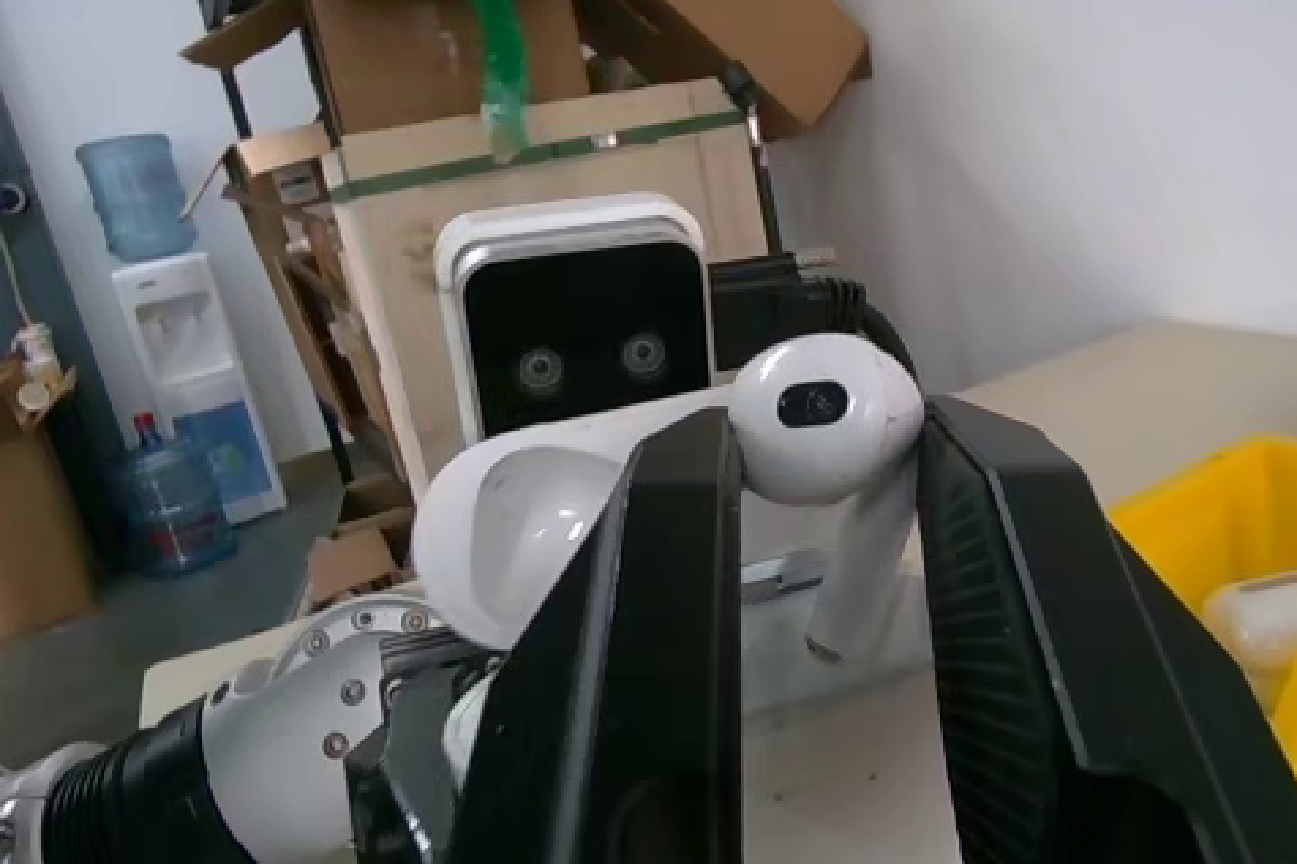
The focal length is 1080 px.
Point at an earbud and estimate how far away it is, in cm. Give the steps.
Position in the image: (826, 412)
Edges: (806, 336), (848, 493)
Apparent span = √((848 − 806)² + (493 − 336)²) = 163 px
True span ≈ 1.5 cm
Distance from the camera = focal length × true span / apparent span = 1080 × 1.5 / 163 = 9.9 cm
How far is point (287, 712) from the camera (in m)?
0.220
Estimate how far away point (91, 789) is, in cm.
22.5
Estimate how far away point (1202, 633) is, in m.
0.067
